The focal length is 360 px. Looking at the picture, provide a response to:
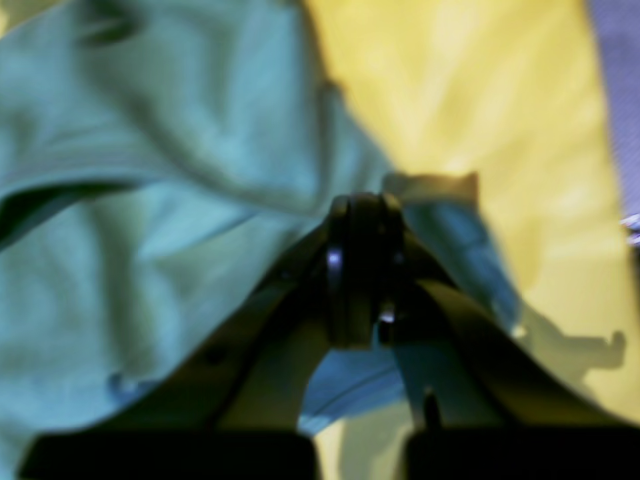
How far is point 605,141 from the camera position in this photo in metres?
0.153

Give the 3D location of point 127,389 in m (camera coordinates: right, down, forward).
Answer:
(-0.086, 0.068, 0.173)

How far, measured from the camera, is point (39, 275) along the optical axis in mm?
186

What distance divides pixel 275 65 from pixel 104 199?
10.2 centimetres

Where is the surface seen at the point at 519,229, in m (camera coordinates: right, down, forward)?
(0.088, -0.005, 0.152)

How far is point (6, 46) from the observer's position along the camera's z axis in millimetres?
184

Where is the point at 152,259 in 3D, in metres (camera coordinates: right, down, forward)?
(-0.079, 0.009, 0.181)

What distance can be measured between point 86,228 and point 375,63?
6.08 inches

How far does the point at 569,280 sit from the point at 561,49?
4.32 inches

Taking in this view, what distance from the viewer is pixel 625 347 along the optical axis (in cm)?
14.3

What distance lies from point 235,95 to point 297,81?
3.1 cm

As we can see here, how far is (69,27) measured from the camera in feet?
0.601

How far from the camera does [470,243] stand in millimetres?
154

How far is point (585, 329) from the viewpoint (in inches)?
5.70

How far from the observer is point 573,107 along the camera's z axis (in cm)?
15.5

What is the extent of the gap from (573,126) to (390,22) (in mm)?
99

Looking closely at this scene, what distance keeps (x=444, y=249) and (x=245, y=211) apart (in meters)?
0.092

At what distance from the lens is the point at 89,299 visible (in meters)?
0.179
